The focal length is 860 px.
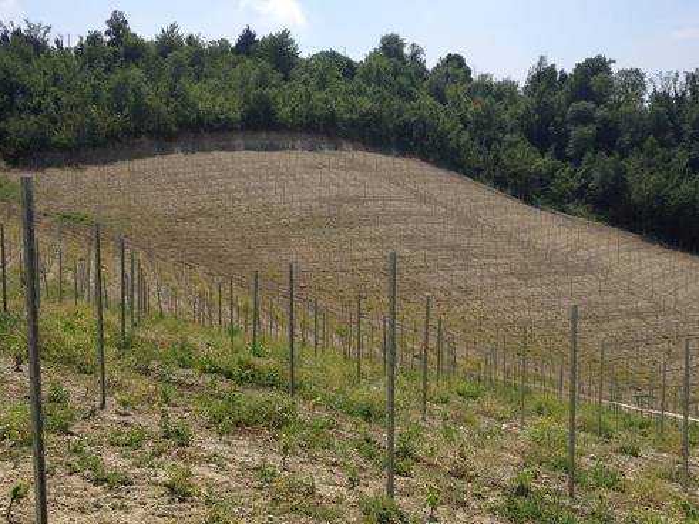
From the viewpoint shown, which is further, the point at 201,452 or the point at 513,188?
the point at 513,188

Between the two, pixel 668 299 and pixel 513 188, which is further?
pixel 513 188

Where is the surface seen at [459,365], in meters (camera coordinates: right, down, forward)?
(2.85, 2.68, 22.22)

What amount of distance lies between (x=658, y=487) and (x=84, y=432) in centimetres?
629

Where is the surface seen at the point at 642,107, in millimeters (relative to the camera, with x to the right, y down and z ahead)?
(22278, -11734, 64981)

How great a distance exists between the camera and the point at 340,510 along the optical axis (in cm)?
739

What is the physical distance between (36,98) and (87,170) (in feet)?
19.0

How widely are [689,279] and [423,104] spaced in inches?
1049

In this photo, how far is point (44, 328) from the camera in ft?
42.4

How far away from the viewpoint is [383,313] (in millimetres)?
27218

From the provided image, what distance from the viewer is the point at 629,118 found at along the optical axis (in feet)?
203

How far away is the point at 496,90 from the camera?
78.9 meters

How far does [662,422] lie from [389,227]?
22749 millimetres

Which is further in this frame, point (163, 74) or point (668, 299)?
point (163, 74)

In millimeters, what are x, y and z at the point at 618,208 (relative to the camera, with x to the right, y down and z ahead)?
(16814, -3336, 53455)

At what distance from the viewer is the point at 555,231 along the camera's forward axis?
42.7 m

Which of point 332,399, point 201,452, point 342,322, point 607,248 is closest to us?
point 201,452

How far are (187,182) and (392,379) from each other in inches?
1324

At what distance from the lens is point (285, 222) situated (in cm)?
3644

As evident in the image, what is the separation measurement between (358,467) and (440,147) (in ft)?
156

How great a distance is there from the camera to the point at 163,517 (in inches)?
269

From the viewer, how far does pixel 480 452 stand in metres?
10.6

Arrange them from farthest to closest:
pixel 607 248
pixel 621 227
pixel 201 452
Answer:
1. pixel 621 227
2. pixel 607 248
3. pixel 201 452
